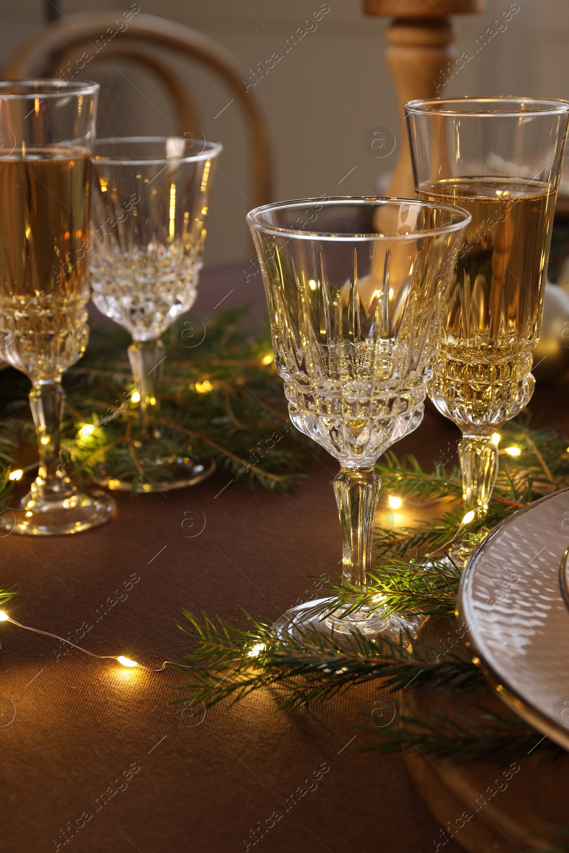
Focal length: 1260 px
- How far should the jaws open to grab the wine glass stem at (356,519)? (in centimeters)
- Approximately 1.3 cm.
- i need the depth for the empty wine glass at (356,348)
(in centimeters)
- Approximately 48.2 cm.
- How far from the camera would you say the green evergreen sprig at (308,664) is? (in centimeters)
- Approximately 44.7 cm.
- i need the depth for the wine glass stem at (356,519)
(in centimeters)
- Approximately 50.5 cm.
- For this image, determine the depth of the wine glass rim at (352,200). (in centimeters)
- Approximately 48.8 cm.
